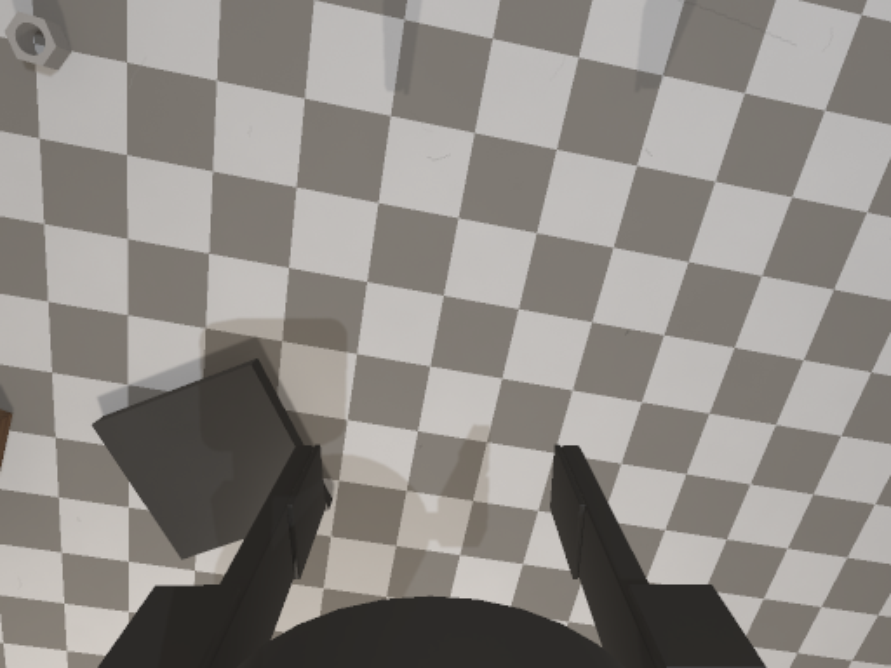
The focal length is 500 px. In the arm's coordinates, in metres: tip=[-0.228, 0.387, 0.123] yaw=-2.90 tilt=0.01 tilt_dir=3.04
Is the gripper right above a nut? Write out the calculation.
Nut: pixel (23, 40)
Where the gripper would land: (438, 369)
Error right in the image ≈ -0.156 m
Error up in the image ≈ 0.137 m
Image right, in the arm's axes = (cos(yaw), sin(yaw)) = (cos(-2.90), sin(-2.90)) = (-0.971, -0.239)
Image up, in the arm's axes = (-sin(yaw), cos(yaw)) = (0.239, -0.971)
Move = error right × image right + error up × image up = -0.156 × (-0.971, -0.239) + 0.137 × (0.239, -0.971) = (0.184, -0.096) m
Goal = tip + move = (-0.228, 0.387) + (0.184, -0.096) = (-0.044, 0.291) m
Distance to move = √(0.184² + (-0.096)²) = 0.208 m
Lined up (within 0.02 m)? 0.208 ≥ 0.02, so no
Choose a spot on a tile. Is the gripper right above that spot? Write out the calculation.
Tile: pixel (204, 454)
Where the gripper would land: (438, 369)
Error right in the image ≈ -0.111 m
Error up in the image ≈ -0.038 m
Image right, in the arm's axes = (cos(yaw), sin(yaw)) = (cos(-2.90), sin(-2.90)) = (-0.971, -0.239)
Image up, in the arm's axes = (-sin(yaw), cos(yaw)) = (0.239, -0.971)
Move = error right × image right + error up × image up = -0.111 × (-0.971, -0.239) + (-0.038) × (0.239, -0.971) = (0.099, 0.063) m
Goal = tip + move = (-0.228, 0.387) + (0.099, 0.063) = (-0.129, 0.450) m
Distance to move = √(0.099² + 0.063²) = 0.117 m
Lined up (within 0.02 m)? 0.117 ≥ 0.02, so no
